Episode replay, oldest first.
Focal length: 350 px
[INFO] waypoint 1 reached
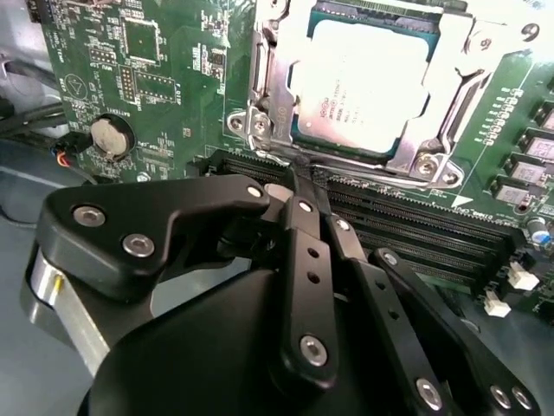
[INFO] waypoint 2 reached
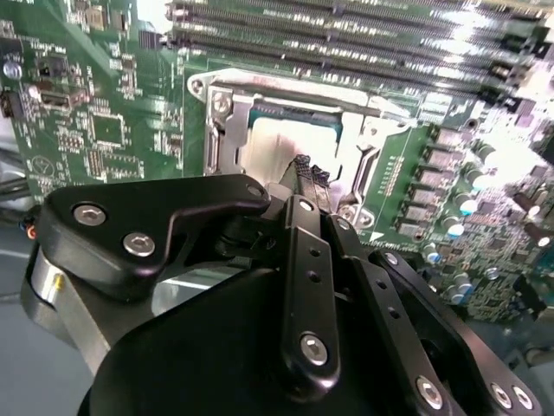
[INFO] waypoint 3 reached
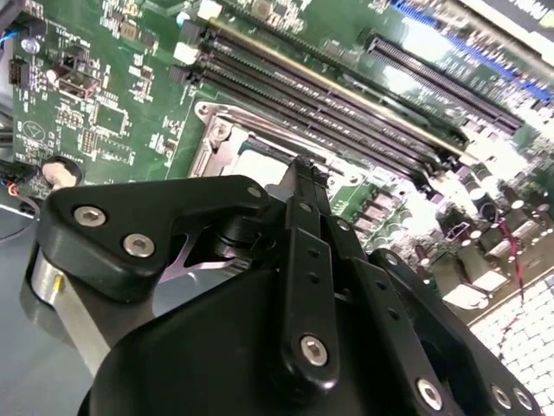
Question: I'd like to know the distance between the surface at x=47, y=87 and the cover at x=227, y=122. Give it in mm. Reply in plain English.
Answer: About 97 millimeters apart.

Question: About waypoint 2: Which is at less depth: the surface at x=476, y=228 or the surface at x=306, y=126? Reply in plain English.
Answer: The surface at x=306, y=126, I think.

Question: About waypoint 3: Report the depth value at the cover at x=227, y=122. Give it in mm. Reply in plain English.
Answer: 181 millimeters from the camera.

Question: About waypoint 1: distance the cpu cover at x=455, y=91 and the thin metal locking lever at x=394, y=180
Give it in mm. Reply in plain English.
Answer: The distance is about 42 millimeters.

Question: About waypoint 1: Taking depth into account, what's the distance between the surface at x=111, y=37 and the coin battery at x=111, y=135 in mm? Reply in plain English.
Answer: About 46 millimeters.

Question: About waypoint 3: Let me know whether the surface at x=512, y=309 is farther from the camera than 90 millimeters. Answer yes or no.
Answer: yes

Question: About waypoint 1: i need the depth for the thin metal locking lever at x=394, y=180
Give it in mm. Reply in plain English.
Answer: About 146 millimeters from the camera.

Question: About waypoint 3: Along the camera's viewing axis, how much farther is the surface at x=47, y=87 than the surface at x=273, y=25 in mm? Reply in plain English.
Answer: Just about 25 millimeters.

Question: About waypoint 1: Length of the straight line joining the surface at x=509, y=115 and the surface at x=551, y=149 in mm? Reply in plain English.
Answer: Best guess: 18 millimeters.

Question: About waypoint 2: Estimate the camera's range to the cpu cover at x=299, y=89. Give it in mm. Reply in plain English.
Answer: Looks like 151 millimeters.

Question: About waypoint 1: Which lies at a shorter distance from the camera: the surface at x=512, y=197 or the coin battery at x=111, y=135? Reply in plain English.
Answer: The surface at x=512, y=197 is closer to the camera.

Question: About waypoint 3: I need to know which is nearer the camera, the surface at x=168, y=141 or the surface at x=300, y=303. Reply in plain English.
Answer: The nearer one is the surface at x=300, y=303.

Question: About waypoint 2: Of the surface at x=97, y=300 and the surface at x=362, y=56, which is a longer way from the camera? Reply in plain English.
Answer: The surface at x=362, y=56.

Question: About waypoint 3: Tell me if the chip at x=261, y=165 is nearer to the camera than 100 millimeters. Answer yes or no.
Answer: no

